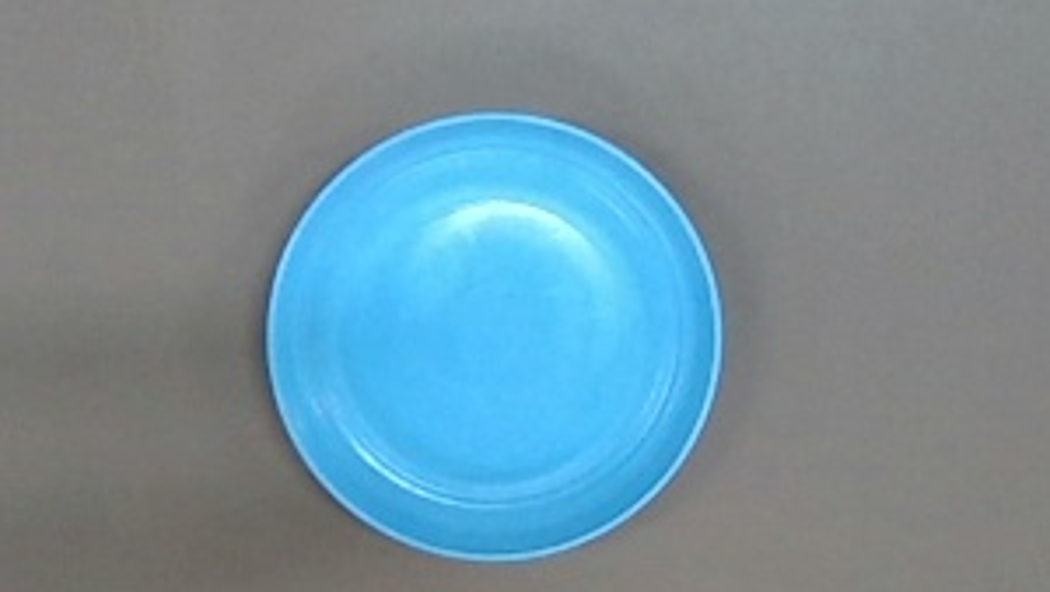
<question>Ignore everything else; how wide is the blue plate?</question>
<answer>19.5 cm.</answer>
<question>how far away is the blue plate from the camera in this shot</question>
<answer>60.8 cm.</answer>
